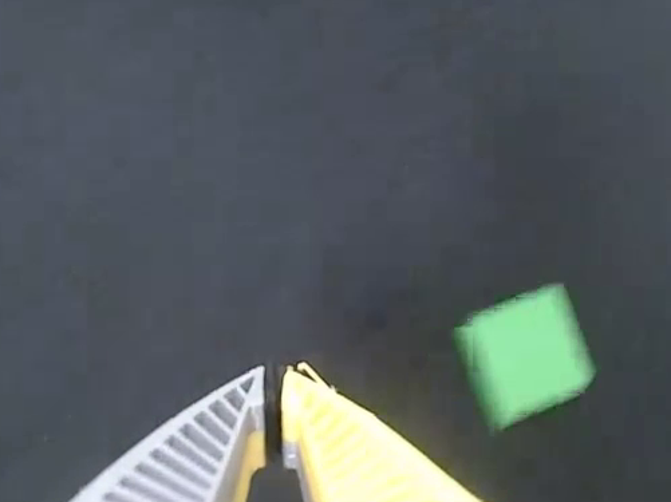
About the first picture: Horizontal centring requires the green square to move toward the left.
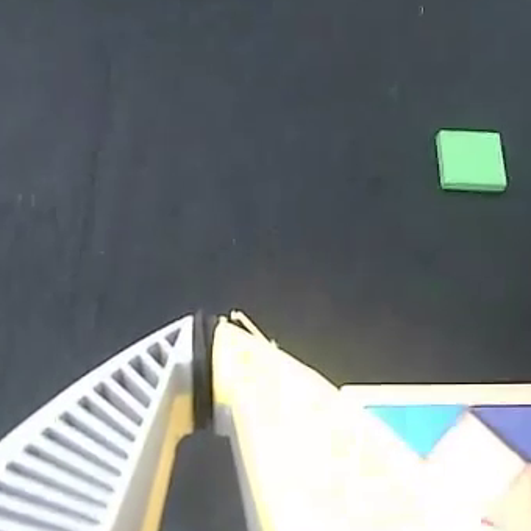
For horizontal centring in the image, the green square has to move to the left.
